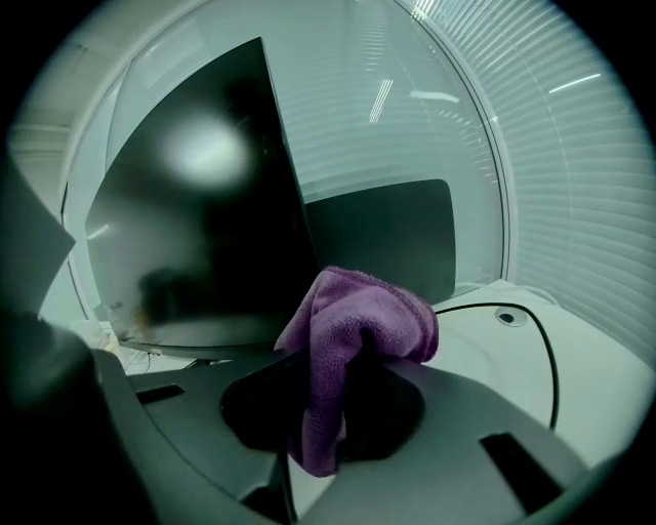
Measured in 3D, the distance from the surface at [437, 239] to the surface at [394, 205] is eleven centimetres.
Measured in 3D, the distance from the surface at [269, 339] to the surface at [432, 190] is thirty-five centimetres.
Measured in 3D, the distance from the surface at [314, 192] to the surface at [425, 233] is twenty-three centimetres.
The camera is separated from the surface at [425, 233] by twenty-six centimetres.
Between the surface at [269, 339] and the surface at [394, 205], the more distant from the lens is the surface at [394, 205].
Of the surface at [332, 335] and the surface at [314, 192], the camera is closer to the surface at [332, 335].
